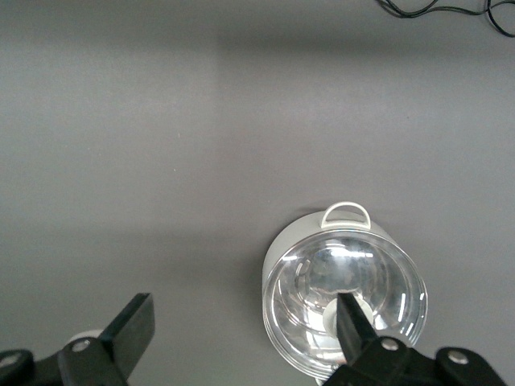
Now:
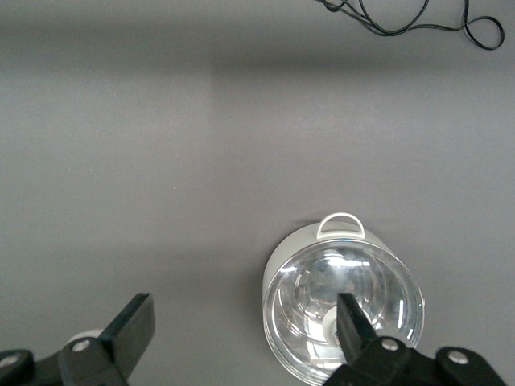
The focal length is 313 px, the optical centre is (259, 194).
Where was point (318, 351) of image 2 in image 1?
[317, 341]
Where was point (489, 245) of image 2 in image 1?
[495, 241]
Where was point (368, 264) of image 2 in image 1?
[371, 255]
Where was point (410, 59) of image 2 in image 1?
[427, 43]
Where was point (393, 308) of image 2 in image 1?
[394, 301]
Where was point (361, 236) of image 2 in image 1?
[367, 226]
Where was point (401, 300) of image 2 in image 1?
[404, 293]
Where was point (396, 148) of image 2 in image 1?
[406, 137]
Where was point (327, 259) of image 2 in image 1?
[329, 249]
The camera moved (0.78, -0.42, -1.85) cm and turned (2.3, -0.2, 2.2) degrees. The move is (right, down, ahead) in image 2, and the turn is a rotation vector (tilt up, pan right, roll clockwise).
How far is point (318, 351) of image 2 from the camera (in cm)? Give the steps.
Match in image 1: (317, 341)
Lens distortion: small
Without the rotation = (317, 341) rotated by (-2.3, 0.2, -2.2) degrees = (325, 354)
Parallax in x = 325 - 318 = 7 px, too small to triangulate
Estimated depth ≈ 53.0 cm
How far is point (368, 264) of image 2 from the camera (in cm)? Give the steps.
Match in image 1: (371, 255)
Lens distortion: small
Without the rotation = (371, 255) rotated by (-2.3, 0.2, -2.2) degrees = (376, 264)
Parallax in x = 376 - 368 = 8 px, too small to triangulate
Estimated depth ≈ 54.5 cm
